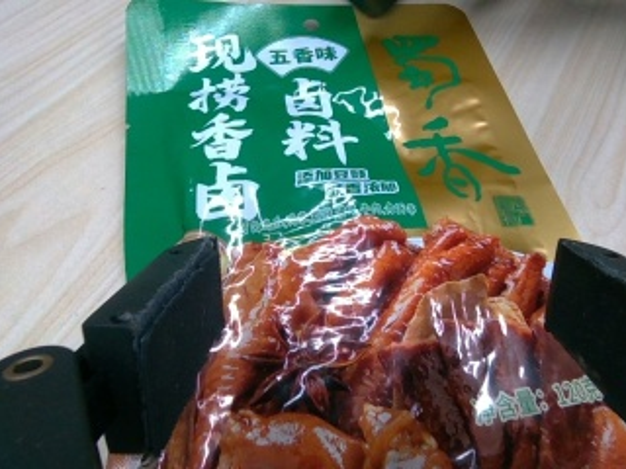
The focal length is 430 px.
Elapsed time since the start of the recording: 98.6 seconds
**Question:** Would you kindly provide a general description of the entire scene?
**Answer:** A green and gold food package printed with Chinese characters and a picture of reddish-brown braised meat lies on a pale, wood-grained surface. Two black gripper jaws extend into view from the left and right edges, on either side of the package. Bright reflections appear on the glossy packaging, and a dark object is partly visible at the top edge.

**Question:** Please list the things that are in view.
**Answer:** In view are a green and gold food package, a pale wood-grained surface, two black gripper jaws and a partly visible dark object at the top edge.

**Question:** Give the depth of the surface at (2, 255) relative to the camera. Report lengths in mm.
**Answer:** 155 mm

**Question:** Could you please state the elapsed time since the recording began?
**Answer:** The elapsed time since the recording began is 98.6 seconds.

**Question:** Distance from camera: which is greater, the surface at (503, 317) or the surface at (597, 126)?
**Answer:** the surface at (597, 126)

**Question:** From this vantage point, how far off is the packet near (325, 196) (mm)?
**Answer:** 147 mm

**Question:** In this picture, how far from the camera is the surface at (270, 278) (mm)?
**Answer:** 114 mm

